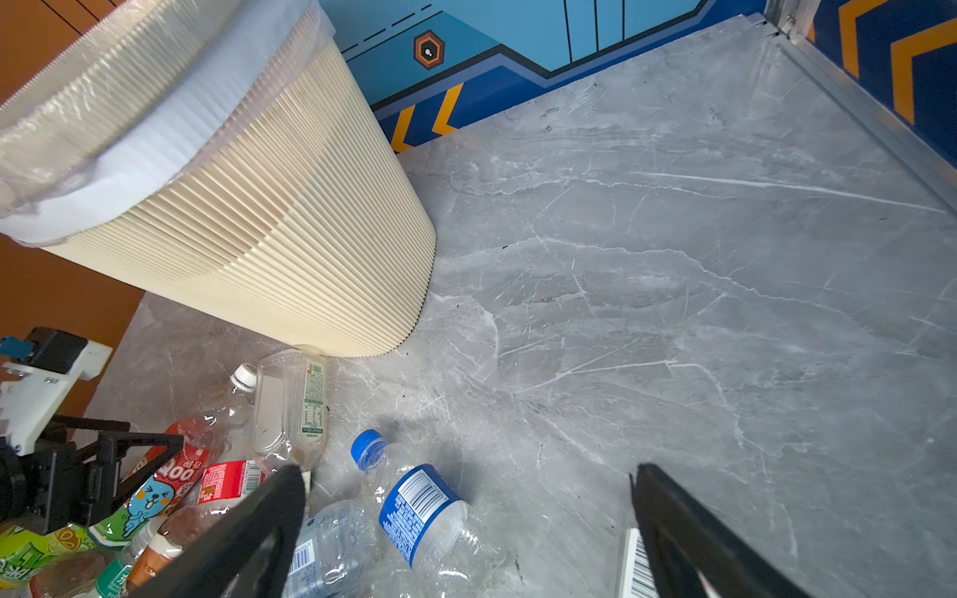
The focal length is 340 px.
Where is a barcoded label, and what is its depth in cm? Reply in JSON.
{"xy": [420, 495], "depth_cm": 25.4}
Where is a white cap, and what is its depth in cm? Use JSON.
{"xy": [243, 376], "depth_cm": 41.1}
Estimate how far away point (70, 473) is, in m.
0.271
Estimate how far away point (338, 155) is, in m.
0.267
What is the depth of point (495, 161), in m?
0.479
